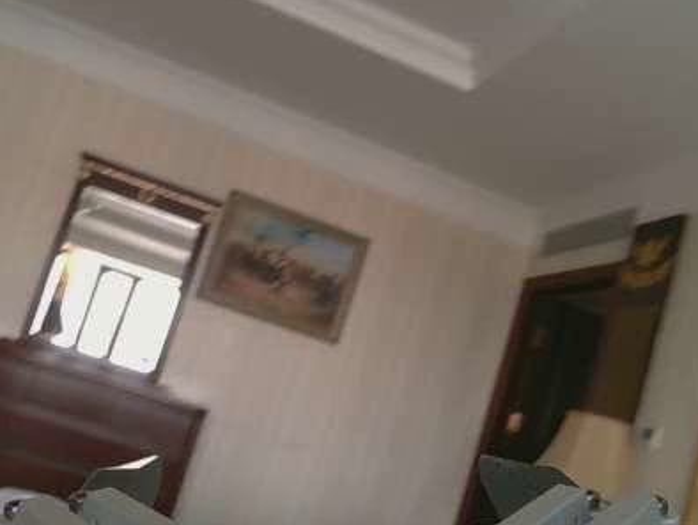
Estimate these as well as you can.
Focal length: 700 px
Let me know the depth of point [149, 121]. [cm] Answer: 353.9 centimeters.
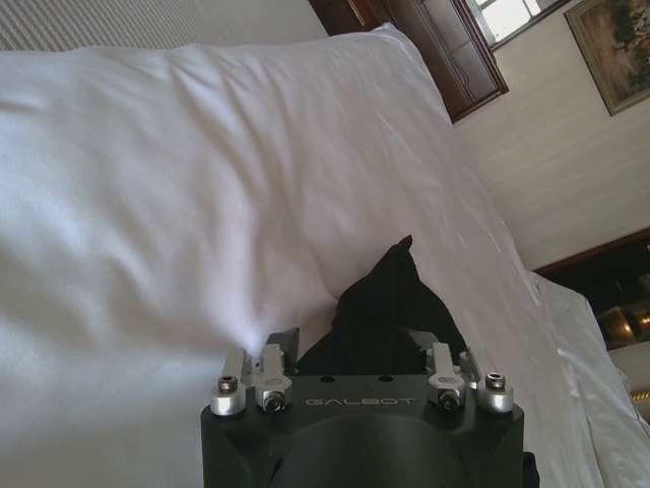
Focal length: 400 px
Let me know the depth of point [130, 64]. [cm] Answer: 23.5 centimeters.
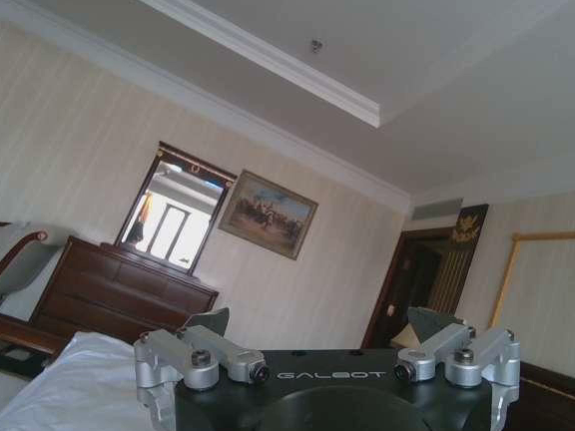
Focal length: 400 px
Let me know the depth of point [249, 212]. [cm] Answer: 364.3 centimeters.
